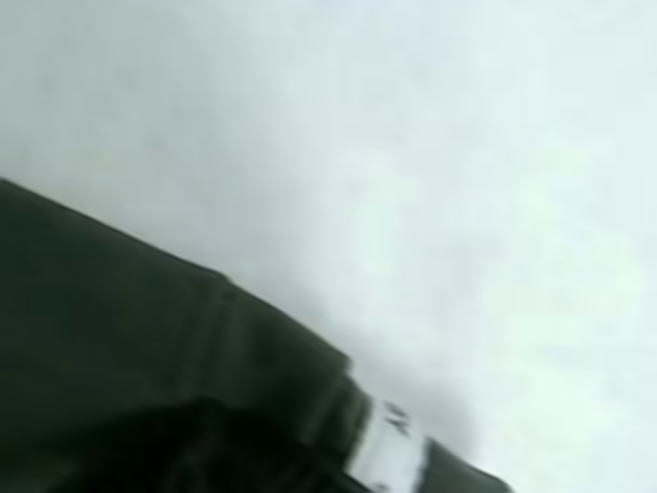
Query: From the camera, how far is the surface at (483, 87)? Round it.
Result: 12 cm
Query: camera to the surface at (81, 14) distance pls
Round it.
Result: 11 cm
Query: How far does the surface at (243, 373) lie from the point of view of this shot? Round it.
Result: 12 cm
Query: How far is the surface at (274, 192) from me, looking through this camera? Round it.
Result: 12 cm
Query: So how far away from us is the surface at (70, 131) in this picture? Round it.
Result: 11 cm
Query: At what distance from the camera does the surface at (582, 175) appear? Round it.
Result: 13 cm
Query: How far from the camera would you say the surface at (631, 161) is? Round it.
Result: 13 cm
